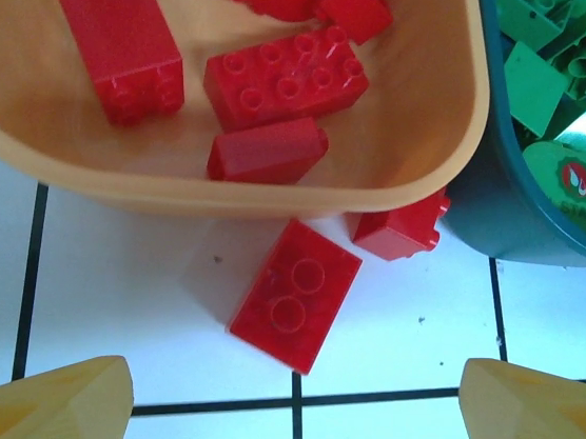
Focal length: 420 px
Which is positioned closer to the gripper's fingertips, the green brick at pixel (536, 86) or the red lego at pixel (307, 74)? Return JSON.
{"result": "red lego"}
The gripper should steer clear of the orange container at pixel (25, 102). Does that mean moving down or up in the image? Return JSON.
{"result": "down"}
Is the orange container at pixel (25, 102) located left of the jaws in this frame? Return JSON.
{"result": true}
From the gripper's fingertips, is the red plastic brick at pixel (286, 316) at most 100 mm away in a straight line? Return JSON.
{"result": true}
